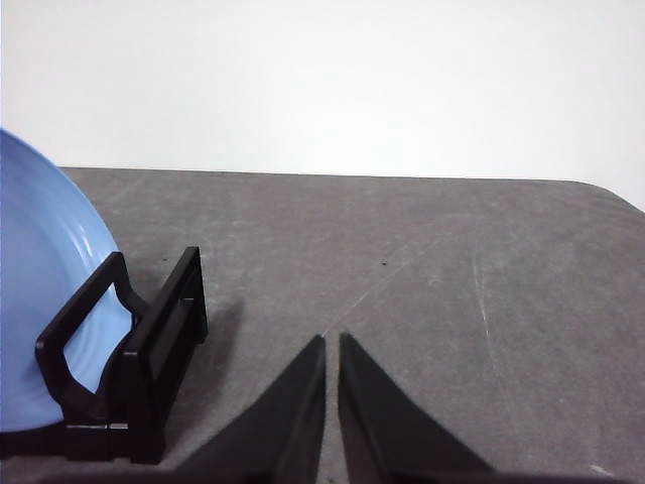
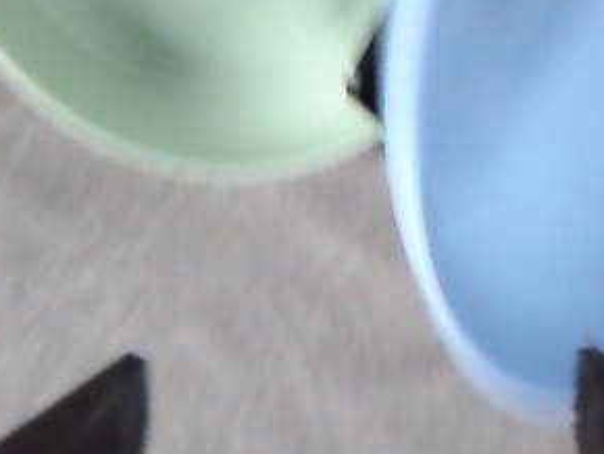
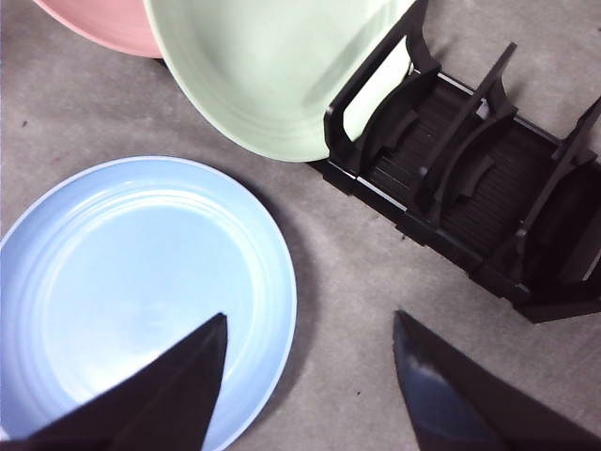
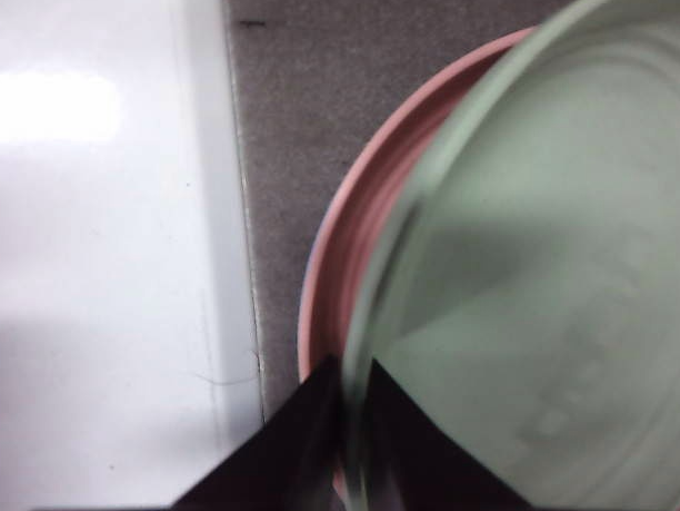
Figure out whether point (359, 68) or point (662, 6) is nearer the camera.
Point (662, 6), by the look of it.

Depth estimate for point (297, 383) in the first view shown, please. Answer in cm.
Point (297, 383) in the first view shown sits about 9 cm away.

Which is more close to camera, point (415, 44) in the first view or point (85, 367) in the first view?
The nearer one is point (85, 367) in the first view.

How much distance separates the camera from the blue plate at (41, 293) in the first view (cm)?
It's about 31 cm away.

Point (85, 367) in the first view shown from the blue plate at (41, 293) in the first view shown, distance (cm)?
~6 cm

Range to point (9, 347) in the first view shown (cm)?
About 27 cm from the camera.

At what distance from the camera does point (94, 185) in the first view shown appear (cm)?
65 cm from the camera.

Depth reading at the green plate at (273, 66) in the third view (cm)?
Maybe 27 cm.

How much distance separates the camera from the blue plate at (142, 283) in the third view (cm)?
About 28 cm from the camera.

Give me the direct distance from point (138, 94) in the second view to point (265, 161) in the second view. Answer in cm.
~4 cm

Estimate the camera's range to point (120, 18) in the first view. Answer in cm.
It's roughly 63 cm from the lens.

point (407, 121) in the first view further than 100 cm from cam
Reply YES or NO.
NO.

